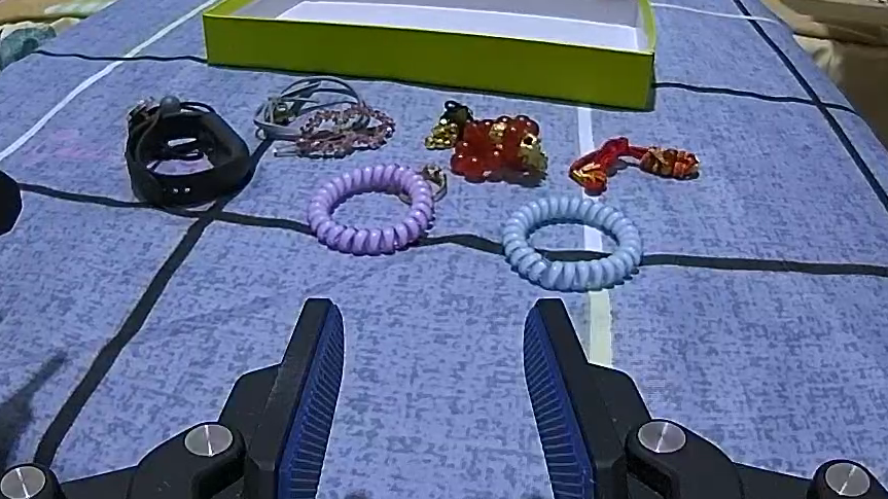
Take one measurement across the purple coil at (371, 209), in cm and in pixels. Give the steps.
Real span: about 4.9 cm
Opposite edges: (307, 213), (433, 206)
Span in the image = sqrt((433 - 307)^2 + (213 - 206)^2) = 126 px
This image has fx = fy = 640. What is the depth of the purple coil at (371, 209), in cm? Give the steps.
Distance from the camera = focal length * real span / span in the image = 640 * 4.9 / 126 = 24.9 cm
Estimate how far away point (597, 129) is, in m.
0.32
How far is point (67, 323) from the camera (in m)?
0.19
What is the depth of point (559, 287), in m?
0.21
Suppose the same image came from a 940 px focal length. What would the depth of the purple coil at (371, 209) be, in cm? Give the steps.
Distance from the camera = focal length * real span / span in the image = 940 * 4.9 / 126 = 36.6 cm
